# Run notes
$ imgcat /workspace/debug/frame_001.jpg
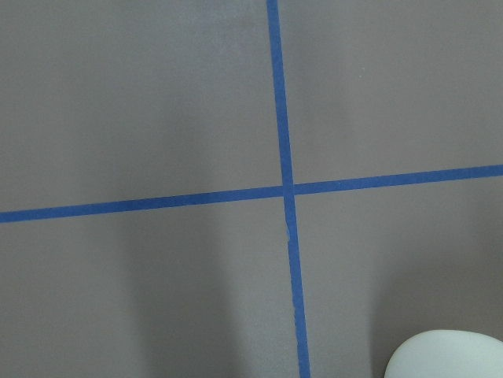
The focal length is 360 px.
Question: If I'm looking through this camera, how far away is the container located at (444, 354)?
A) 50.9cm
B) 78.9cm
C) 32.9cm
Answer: C) 32.9cm

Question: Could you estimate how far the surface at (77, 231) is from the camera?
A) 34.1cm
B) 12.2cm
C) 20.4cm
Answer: A) 34.1cm

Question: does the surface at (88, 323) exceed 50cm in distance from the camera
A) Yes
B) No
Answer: B) No

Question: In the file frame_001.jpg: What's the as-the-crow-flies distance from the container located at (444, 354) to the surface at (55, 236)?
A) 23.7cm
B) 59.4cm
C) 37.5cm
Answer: C) 37.5cm

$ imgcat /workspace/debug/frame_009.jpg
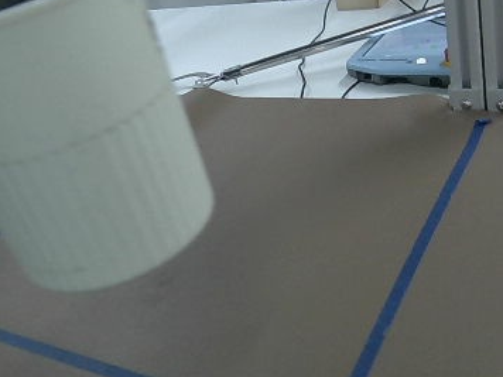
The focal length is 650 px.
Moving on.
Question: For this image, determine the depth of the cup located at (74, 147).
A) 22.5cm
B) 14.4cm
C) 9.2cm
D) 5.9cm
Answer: A) 22.5cm

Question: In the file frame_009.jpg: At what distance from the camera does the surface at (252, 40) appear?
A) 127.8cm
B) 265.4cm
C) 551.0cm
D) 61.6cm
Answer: A) 127.8cm

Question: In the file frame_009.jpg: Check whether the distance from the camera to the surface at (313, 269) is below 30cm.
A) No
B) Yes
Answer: A) No

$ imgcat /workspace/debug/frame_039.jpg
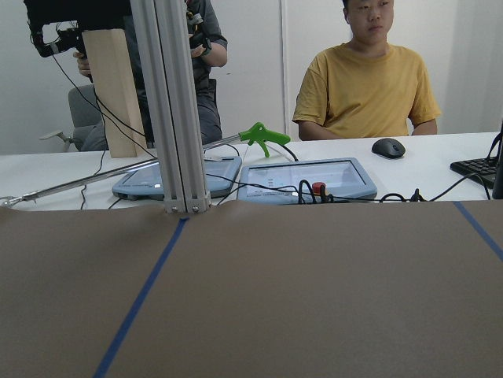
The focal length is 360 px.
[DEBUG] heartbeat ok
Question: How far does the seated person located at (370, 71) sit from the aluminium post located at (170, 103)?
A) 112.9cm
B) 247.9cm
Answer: A) 112.9cm

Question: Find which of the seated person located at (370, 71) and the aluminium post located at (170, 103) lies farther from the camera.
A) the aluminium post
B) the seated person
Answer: B) the seated person

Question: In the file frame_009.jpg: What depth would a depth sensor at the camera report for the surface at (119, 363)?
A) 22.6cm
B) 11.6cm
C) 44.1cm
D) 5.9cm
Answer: C) 44.1cm

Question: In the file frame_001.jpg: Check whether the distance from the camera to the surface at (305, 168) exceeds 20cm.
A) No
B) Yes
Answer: B) Yes

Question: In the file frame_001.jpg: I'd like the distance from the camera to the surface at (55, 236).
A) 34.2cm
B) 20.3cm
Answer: A) 34.2cm

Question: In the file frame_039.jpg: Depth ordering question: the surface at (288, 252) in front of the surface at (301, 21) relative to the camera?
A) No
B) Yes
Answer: B) Yes

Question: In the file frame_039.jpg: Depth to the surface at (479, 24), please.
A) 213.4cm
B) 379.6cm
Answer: A) 213.4cm

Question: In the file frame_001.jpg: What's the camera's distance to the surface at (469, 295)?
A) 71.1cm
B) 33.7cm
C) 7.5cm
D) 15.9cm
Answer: B) 33.7cm

